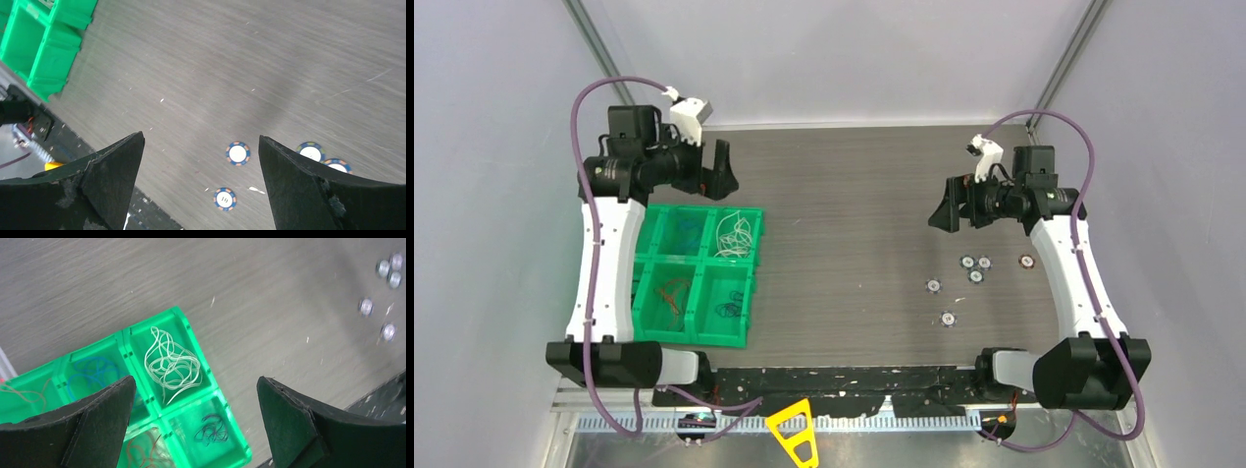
(1) fingers to the green tray @ [43, 45] how far
1) 0.734 m
2) 0.260 m
3) 0.437 m
4) 0.155 m
Solution: 3
